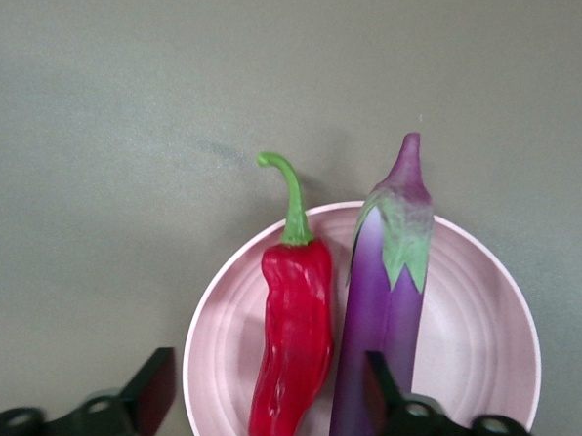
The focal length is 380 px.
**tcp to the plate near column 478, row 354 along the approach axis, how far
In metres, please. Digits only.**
0.060

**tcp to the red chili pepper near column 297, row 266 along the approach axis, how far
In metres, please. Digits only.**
0.026

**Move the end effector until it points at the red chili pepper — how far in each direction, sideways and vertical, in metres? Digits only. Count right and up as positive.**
(0.012, 0.044)

